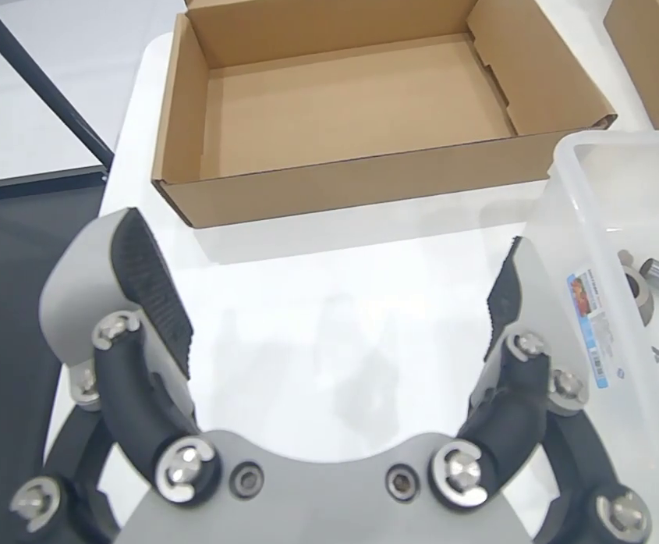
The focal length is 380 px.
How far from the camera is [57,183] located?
511 millimetres

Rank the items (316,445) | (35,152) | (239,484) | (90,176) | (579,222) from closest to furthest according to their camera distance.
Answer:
(239,484), (579,222), (316,445), (90,176), (35,152)

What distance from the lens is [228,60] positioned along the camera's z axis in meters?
0.363

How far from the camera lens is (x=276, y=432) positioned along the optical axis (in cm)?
25.0

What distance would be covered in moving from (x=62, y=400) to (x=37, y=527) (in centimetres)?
24.3

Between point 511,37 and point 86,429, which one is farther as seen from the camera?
point 511,37

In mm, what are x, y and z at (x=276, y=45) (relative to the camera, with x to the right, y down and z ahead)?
(-54, -234, 358)

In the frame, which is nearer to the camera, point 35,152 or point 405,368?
point 405,368

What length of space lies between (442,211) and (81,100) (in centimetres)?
129.4

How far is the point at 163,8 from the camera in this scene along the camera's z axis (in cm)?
125.9

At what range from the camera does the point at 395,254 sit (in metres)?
0.291

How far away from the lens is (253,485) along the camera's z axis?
0.223 feet

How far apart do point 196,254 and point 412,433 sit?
20.1 centimetres

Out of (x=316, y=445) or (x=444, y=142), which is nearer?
(x=316, y=445)

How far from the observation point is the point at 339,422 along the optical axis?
9.85 inches

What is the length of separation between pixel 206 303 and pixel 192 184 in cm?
9.1

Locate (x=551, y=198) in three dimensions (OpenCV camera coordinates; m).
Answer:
(0.133, -0.044, 0.226)

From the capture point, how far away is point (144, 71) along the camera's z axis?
379mm

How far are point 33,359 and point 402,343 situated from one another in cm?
45.4

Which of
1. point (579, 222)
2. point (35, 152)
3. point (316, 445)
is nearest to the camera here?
point (579, 222)

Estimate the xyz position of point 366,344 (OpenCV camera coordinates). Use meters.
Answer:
(0.025, 0.049, 0.267)

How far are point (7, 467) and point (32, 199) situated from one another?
0.367 m

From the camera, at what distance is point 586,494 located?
0.078 meters
